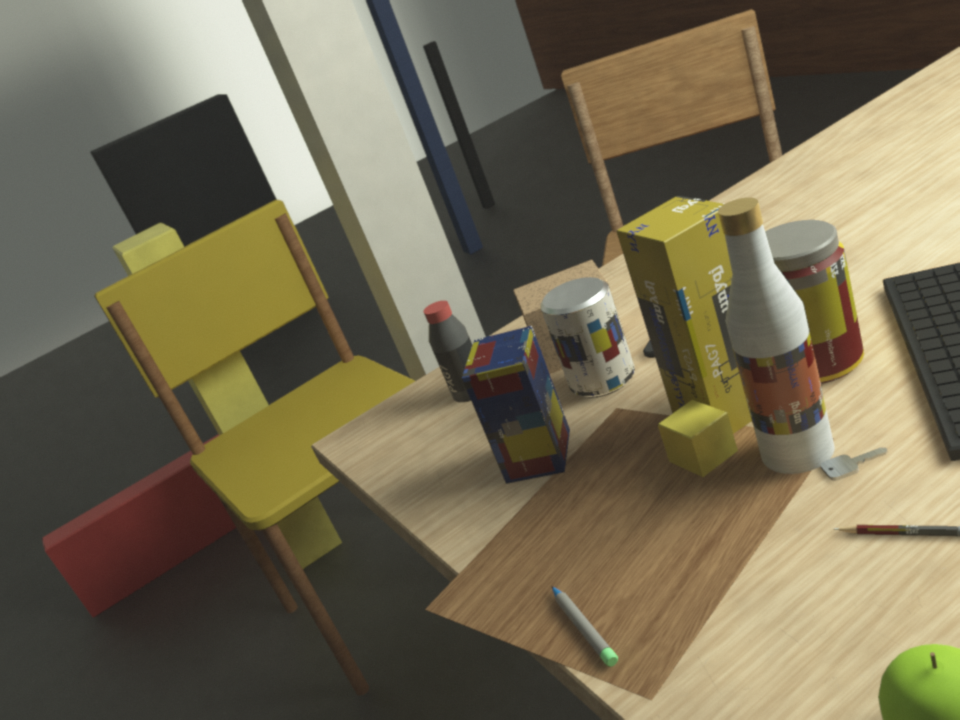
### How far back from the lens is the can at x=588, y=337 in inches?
37.5 in

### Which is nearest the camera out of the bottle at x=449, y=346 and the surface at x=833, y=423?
the surface at x=833, y=423

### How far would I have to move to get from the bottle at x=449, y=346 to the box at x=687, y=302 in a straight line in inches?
13.3 in

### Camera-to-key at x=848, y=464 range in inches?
29.8 in

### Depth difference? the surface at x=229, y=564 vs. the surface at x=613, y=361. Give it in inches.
57.3 in

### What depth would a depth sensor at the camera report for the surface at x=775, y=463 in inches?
30.7 in

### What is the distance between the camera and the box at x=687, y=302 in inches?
30.9 in

